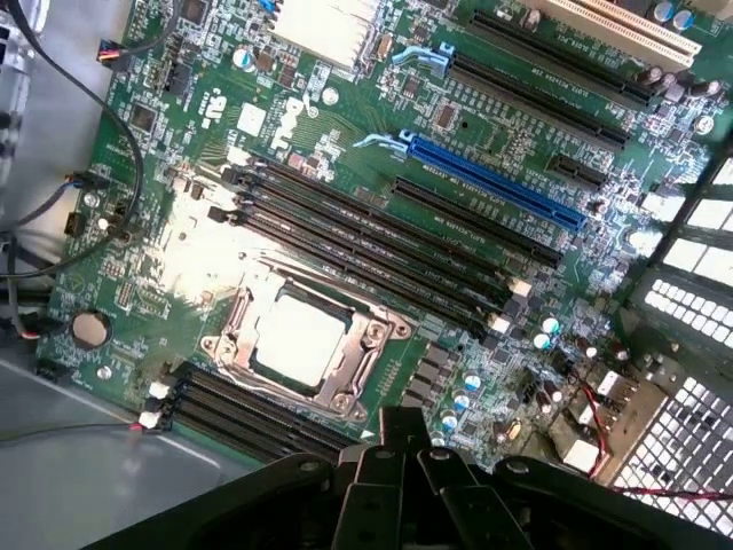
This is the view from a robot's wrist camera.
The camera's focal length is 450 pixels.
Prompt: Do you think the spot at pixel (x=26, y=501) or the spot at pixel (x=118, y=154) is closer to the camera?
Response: the spot at pixel (x=26, y=501)

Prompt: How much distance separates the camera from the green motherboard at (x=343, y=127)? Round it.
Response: 0.22 m

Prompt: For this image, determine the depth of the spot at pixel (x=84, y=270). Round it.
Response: 0.25 m

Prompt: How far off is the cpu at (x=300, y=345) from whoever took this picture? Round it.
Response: 0.24 m

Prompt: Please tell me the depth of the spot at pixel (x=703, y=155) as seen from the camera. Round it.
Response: 0.21 m

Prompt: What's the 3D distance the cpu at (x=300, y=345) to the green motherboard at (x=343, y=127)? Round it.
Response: 0.11 m

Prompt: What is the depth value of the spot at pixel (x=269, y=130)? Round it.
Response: 0.22 m

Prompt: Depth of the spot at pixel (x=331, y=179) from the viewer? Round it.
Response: 0.23 m

